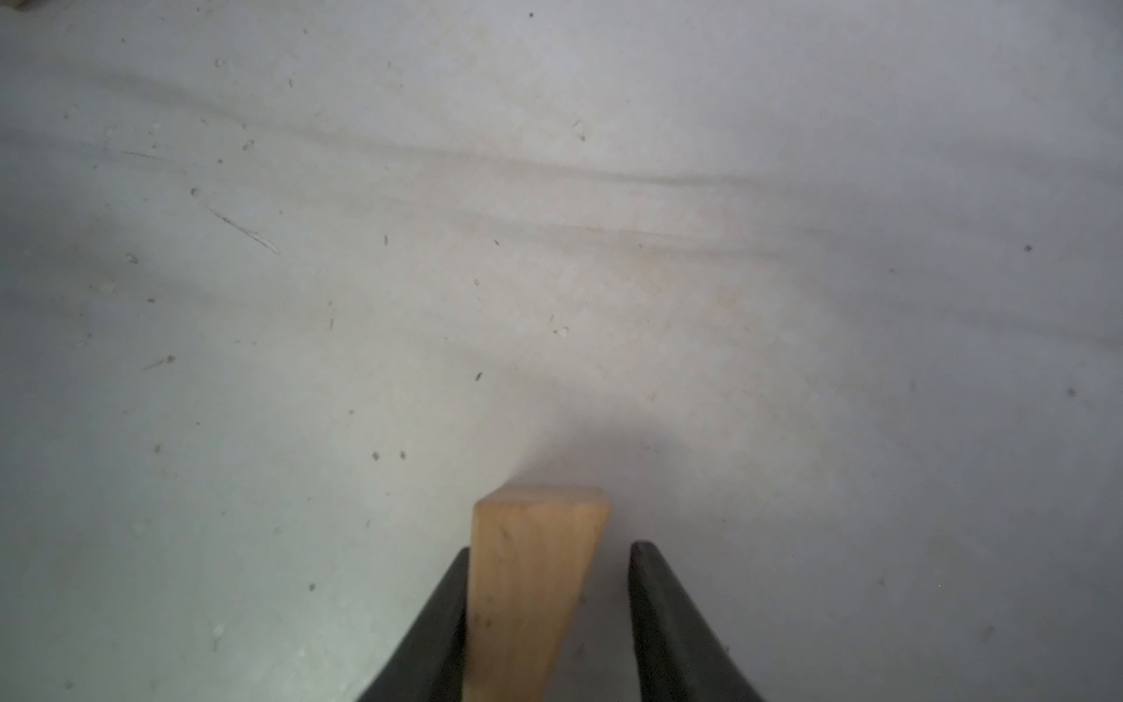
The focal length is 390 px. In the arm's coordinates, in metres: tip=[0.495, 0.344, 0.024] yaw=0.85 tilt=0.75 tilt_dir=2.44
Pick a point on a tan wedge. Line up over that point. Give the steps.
Tan wedge: at (534, 578)
Going straight down, the gripper lands at: (557, 569)
Offset right in the picture ~ -0.003 m
Offset up in the picture ~ 0.004 m
Picture right, in the arm's axes = (cos(yaw), sin(yaw)) = (cos(0.85), sin(0.85)) = (0.660, 0.751)
Picture up, in the arm's axes = (-sin(yaw), cos(yaw)) = (-0.751, 0.660)
Move = offset right * picture right + offset up * picture up = -0.003 * (0.660, 0.751) + 0.004 * (-0.751, 0.660) = (-0.005, 0.000) m
Target = tip + move = (0.495, 0.344) + (-0.005, 0.000) = (0.490, 0.344) m
Distance to move = sqrt((-0.005)**2 + 0.000**2) = 0.005 m
Already lined up (within 0.02 m)? 0.005 < 0.02, so yes
